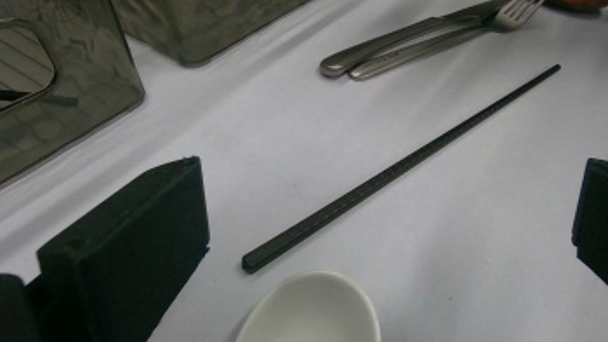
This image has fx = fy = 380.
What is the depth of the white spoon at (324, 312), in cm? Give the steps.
True size ~ 4.1 cm
Opposite edges: (251, 312), (376, 312)
Size in the image = 376 - 251 = 125 px
Depth = focal length * true size / size in the image = 380 * 4.1 / 125 = 12.5 cm
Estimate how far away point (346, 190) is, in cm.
17.2
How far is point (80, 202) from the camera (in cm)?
15.4
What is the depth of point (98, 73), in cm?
16.8
